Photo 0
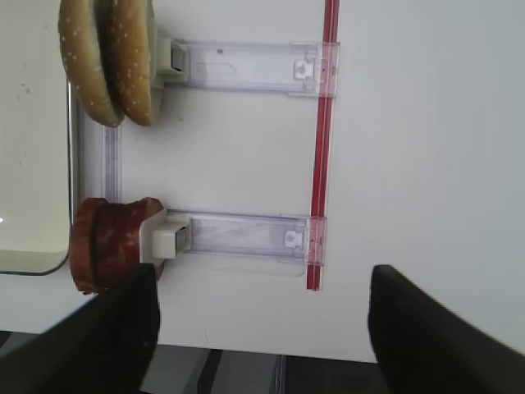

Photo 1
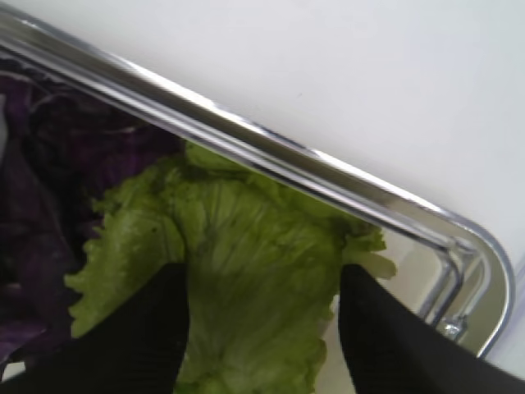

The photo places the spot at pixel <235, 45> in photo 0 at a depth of 11.8 in.
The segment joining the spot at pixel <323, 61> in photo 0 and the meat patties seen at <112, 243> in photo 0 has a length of 7.7 in.
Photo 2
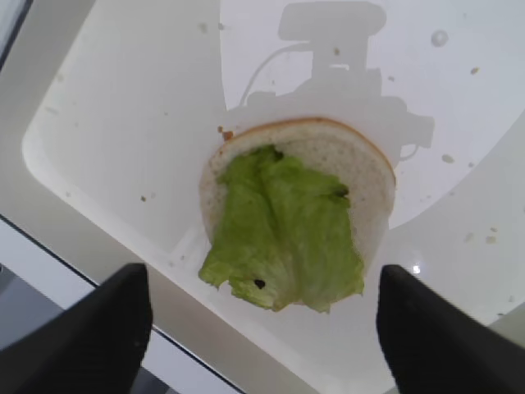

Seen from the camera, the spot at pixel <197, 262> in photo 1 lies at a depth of 5.2 in.
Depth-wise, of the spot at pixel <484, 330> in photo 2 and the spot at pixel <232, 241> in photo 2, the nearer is the spot at pixel <484, 330> in photo 2.
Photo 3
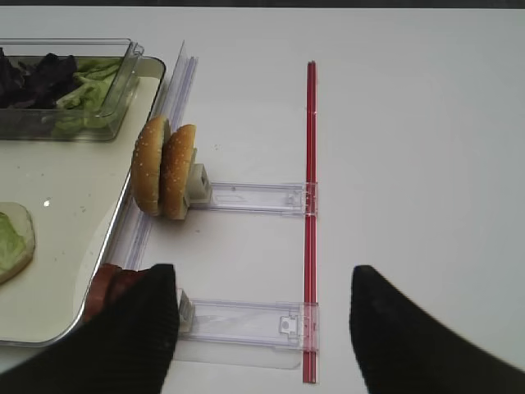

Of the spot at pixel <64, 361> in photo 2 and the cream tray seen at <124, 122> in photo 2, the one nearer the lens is the spot at pixel <64, 361> in photo 2.
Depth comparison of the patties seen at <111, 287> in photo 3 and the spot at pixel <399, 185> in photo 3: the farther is the spot at pixel <399, 185> in photo 3.
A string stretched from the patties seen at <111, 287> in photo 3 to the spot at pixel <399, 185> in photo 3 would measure 11.4 in.
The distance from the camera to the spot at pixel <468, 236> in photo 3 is 14.9 in.
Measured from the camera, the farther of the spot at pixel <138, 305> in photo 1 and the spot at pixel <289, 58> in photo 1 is the spot at pixel <289, 58> in photo 1.
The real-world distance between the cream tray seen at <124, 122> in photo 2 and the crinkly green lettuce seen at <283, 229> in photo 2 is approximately 3.6 in.
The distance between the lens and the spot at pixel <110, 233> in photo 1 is 4.9 in.
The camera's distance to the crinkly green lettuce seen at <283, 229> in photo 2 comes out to 6.5 in.
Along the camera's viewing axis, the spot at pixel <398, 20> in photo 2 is 6.1 in out.
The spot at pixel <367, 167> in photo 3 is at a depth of 17.0 in.
